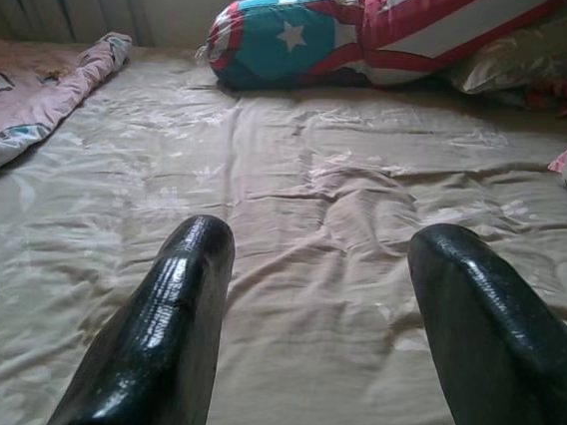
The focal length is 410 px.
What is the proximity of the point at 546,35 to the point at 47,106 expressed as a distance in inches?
41.49

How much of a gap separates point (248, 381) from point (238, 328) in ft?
0.200

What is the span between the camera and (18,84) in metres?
0.923

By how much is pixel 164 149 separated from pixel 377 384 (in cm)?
56.5

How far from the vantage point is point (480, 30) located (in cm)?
87.6

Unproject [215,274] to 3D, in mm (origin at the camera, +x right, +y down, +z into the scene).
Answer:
(-14, 13, 83)

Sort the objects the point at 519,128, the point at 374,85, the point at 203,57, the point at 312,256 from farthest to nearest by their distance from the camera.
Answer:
1. the point at 203,57
2. the point at 374,85
3. the point at 519,128
4. the point at 312,256

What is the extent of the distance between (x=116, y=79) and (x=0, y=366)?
2.820 ft

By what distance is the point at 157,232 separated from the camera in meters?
0.534

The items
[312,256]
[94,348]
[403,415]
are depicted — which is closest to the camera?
[94,348]

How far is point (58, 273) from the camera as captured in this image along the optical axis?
1.510ft

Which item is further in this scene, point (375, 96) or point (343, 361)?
point (375, 96)

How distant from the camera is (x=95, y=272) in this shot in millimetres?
465

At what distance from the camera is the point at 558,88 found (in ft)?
3.030

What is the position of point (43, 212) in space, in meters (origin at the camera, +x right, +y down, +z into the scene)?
(-0.334, 0.000, 0.562)

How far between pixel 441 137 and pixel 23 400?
31.31 inches

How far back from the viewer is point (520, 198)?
2.113 feet

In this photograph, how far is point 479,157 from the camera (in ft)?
2.471

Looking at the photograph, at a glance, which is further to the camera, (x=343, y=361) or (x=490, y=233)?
(x=490, y=233)

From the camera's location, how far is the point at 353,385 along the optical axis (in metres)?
0.354

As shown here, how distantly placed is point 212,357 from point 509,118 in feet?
3.344

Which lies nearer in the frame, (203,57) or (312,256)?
(312,256)

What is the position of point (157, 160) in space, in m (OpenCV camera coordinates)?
(-0.222, -0.091, 0.708)
